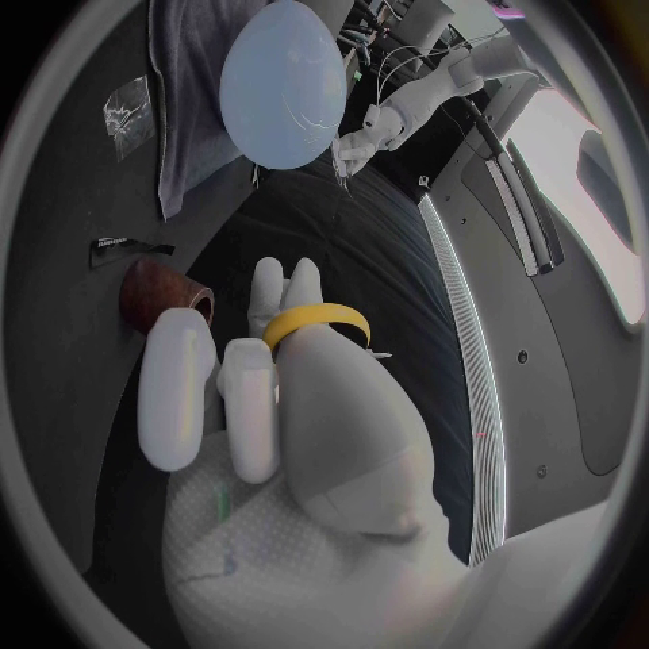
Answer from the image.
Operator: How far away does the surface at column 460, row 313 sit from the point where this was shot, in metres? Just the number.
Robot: 1.4
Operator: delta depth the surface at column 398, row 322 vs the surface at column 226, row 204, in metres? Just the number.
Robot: 0.7
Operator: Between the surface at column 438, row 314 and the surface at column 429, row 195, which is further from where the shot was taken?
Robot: surface at column 429, row 195
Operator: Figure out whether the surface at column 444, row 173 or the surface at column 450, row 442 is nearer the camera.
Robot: surface at column 450, row 442
